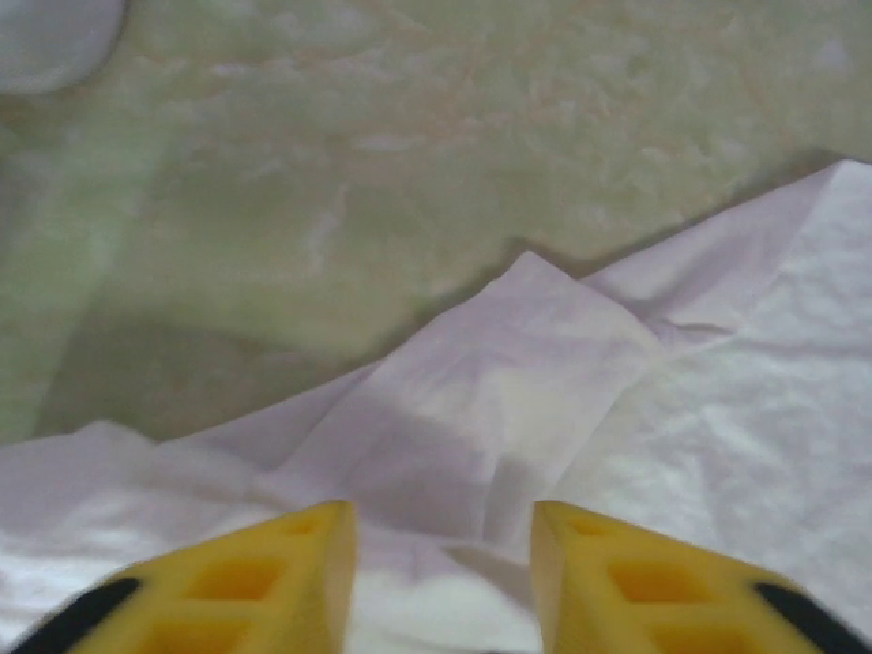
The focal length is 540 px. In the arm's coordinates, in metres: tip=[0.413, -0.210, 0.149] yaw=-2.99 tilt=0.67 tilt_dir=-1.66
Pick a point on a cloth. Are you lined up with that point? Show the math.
Cloth: at (725, 339)
Where the gripper would land if lowered vertically: (385, 441)
Offset right in the image ≈ 0.160 m
Offset up in the image ≈ 0.047 m
Image right, in the arm's axes = (cos(yaw), sin(yaw)) = (cos(-2.99), sin(-2.99)) = (-0.989, -0.151)
Image up, in the arm's axes = (-sin(yaw), cos(yaw)) = (0.151, -0.989)
Move = offset right × image right + offset up × image up = 0.160 × (-0.989, -0.151) + 0.047 × (0.151, -0.989) = (-0.151, -0.071) m
Target = tip + move = (0.413, -0.210) + (-0.151, -0.071) = (0.262, -0.281) m
Distance to move = √((-0.151)² + (-0.071)²) = 0.167 m
Lined up (within 0.02 m)? 0.167 ≥ 0.02, so no
